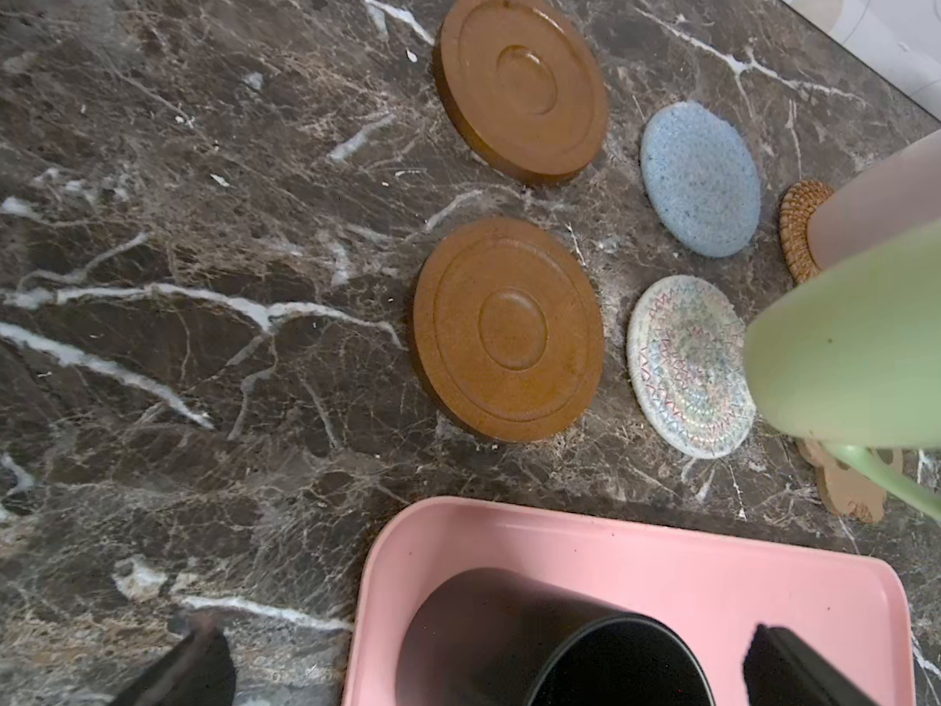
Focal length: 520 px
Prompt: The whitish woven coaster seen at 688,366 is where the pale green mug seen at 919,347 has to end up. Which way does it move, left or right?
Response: left

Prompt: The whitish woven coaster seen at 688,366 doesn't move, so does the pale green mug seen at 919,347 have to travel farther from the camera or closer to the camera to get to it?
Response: farther

